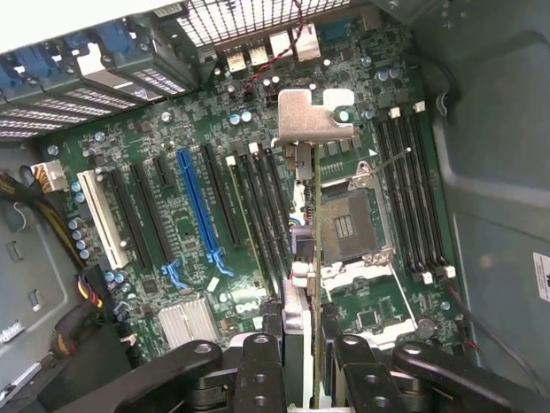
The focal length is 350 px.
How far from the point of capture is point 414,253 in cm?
30.7

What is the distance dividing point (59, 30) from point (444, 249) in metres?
0.312

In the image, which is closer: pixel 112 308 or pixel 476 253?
pixel 476 253

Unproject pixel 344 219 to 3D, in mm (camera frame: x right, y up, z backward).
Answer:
(61, -11, -303)

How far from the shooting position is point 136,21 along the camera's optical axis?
0.175m

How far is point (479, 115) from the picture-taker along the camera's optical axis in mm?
229

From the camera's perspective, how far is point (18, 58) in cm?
16.5

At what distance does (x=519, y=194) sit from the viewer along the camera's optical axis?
0.687ft

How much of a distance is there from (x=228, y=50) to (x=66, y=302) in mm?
240

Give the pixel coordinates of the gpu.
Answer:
(300,258)

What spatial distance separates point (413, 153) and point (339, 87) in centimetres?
8.3

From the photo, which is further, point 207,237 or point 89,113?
point 207,237

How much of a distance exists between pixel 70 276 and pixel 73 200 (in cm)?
6.5

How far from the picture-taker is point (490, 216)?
0.246 meters

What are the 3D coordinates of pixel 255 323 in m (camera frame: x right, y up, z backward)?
(-0.018, -0.108, -0.319)

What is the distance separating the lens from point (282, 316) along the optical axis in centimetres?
14.0

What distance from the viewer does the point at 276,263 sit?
30.6cm

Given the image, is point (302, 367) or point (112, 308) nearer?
point (302, 367)
